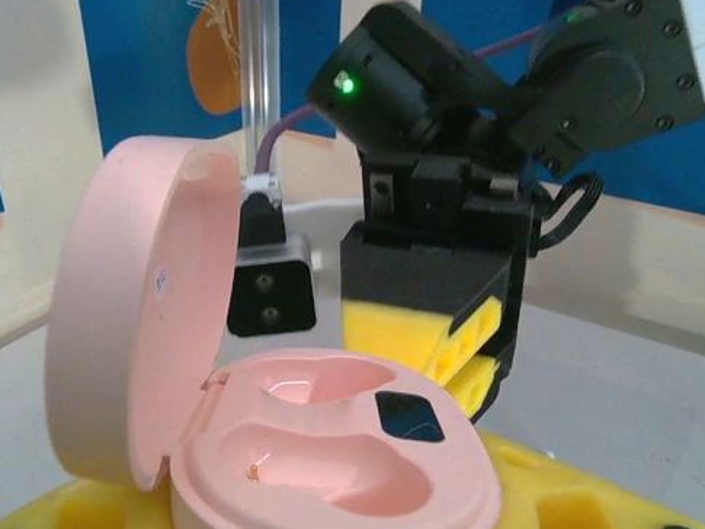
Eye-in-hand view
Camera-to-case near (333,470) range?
About 67 millimetres
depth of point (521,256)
About 205 millimetres
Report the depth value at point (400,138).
About 279 millimetres
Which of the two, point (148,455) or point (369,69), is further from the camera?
Point (369,69)
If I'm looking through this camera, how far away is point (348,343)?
About 174 millimetres
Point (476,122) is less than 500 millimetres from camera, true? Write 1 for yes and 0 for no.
1
